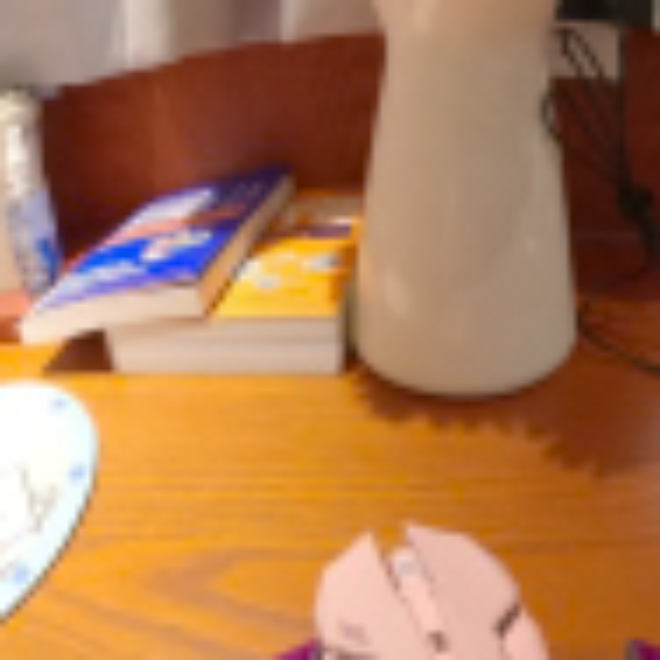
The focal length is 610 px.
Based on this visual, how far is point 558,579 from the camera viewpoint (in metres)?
0.172

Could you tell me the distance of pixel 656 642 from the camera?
0.143 m

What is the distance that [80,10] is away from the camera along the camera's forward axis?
0.454 metres

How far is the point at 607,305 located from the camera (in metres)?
0.321

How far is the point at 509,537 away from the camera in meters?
0.191
